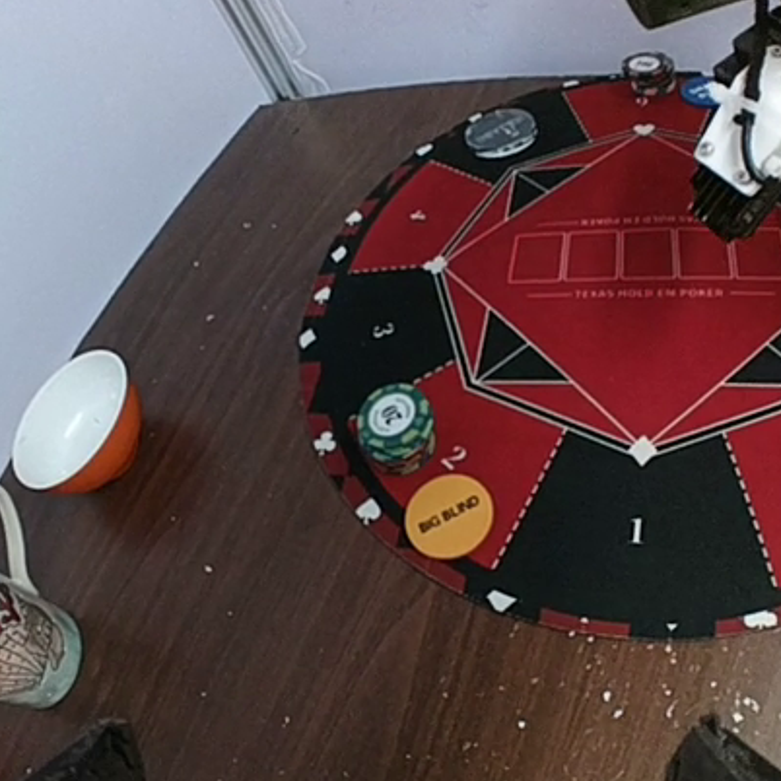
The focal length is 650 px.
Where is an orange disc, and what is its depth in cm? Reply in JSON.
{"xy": [449, 513], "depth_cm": 34.6}
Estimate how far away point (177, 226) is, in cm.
62.9
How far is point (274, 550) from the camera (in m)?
0.378
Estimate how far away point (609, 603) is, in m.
0.295
